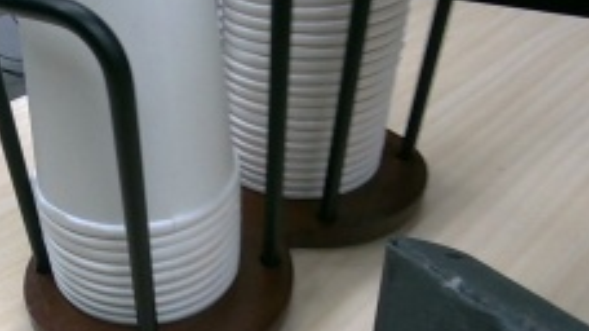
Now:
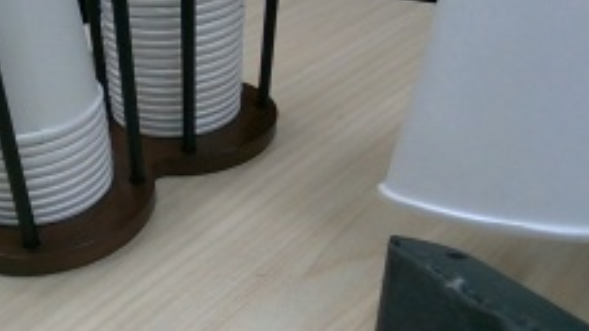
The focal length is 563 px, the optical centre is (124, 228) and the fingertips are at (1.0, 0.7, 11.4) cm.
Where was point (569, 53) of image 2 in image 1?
out of view
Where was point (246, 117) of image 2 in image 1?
[390, 173]
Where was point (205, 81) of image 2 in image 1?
[358, 133]
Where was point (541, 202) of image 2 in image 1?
out of view
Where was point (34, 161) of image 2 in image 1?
[162, 253]
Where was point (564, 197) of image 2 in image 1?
out of view
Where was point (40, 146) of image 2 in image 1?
[169, 236]
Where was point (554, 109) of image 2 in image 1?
out of view
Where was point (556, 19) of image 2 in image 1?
out of view
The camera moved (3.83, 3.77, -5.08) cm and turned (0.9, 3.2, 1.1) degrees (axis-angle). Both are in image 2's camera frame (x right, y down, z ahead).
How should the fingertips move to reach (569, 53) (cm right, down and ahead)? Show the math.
Match in image 1: out of view, so can't triangulate
Estimated depth ≈ 14.1 cm
Right of the camera ≈ 11.3 cm
Down from the camera ≈ -4.5 cm
From the fingertips = (right, down, depth) - fingertips = (11.3, -4.5, 14.1) - (1.0, 0.7, 11.4) = (10.3, -5.2, 2.7) cm
Between the fingers? no
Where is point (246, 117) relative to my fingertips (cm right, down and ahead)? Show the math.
Match in image 1: (390, 173)
Lens distortion: small
Corrected for the turn = (390, 173) rotated by (-0.9, -3.2, -1.1) degrees = (351, 178)
Shift in x = 351 - 246 = 105 px
Pixels from centre = 351 - 124 = 227 px
Depth = (focal length * move right - pixels from centre * move ahead) / shift = (563 * 3.83 - 227 * (-5.08)) / 105 = (2156.29 - (-1153.16)) / 105 = 3309.45 / 105 = 31.5 cm
Right of the camera = (x - centre x) * depth / focal length = (246 - 124) * 31.5 / 563 = 6.8 cm
Down from the camera = (y - centre y) * depth / focal length = (117 - 228) * 31.5 / 563 = -6.2 cm
From the fingertips = (right, down, depth) - fingertips = (6.8, -6.2, 31.5) - (1.0, 0.7, 11.4) = (5.8, -6.9, 20.1) cm
Between the fingers? no
